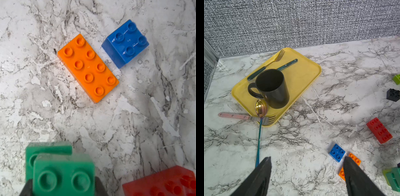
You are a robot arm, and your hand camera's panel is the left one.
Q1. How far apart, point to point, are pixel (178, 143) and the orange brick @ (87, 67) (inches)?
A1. 4.9in

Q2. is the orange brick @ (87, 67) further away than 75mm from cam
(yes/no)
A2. yes

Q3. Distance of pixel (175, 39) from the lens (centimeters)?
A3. 21.1cm

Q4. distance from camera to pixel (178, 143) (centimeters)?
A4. 19.6cm

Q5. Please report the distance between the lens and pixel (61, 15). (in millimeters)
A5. 175mm

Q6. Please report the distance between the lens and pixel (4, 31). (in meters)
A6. 0.154m

